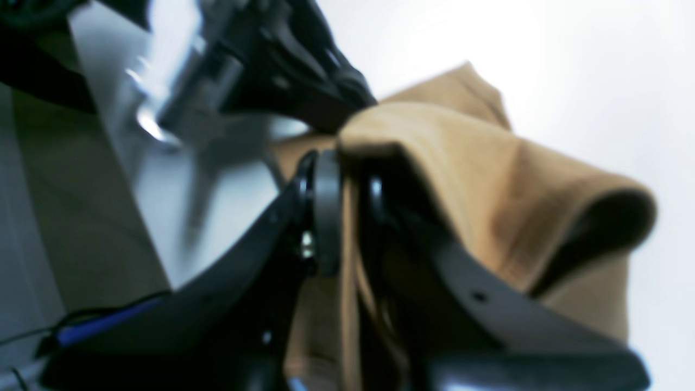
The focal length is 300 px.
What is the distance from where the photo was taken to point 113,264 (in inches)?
45.05

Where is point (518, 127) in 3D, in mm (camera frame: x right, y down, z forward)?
(108, -43, 188)

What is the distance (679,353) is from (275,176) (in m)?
0.27

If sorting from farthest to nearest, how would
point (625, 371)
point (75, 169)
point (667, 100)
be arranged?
1. point (75, 169)
2. point (667, 100)
3. point (625, 371)

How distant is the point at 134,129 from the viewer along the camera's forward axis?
0.22 meters

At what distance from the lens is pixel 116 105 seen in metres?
0.22

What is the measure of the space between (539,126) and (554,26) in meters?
0.06

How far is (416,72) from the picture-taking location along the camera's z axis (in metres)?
0.20

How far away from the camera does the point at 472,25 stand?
0.639ft

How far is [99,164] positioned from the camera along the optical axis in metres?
1.16

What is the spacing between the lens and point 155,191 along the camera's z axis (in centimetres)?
22.0

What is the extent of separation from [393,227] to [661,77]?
0.21m

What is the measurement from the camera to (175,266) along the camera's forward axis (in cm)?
21.8

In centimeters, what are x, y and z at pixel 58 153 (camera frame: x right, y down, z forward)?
(-117.4, -17.0, 118.9)

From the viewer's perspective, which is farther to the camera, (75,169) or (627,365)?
(75,169)

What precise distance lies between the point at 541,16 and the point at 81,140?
154.6 centimetres

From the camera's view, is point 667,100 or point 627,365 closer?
point 627,365

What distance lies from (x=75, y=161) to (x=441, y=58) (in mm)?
1514

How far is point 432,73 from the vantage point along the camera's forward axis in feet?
0.65

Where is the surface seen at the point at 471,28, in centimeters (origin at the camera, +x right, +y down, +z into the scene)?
(8.1, -11.0, 19.5)

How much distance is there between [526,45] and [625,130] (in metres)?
0.08

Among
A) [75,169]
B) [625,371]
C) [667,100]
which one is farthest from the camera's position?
[75,169]
